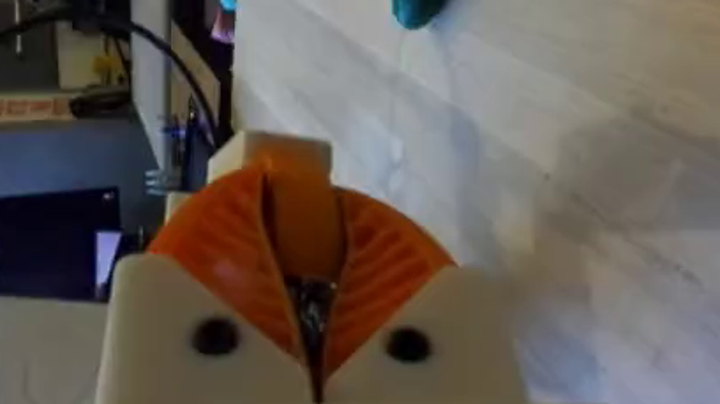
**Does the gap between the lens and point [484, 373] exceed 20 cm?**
Nope.

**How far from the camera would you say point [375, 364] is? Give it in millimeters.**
142 mm.

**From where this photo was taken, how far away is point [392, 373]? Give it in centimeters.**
13.9 cm.

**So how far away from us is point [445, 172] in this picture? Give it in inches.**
16.0 in.

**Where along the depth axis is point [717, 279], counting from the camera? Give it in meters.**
0.249 m.

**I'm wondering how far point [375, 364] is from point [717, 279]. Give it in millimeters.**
166 mm.

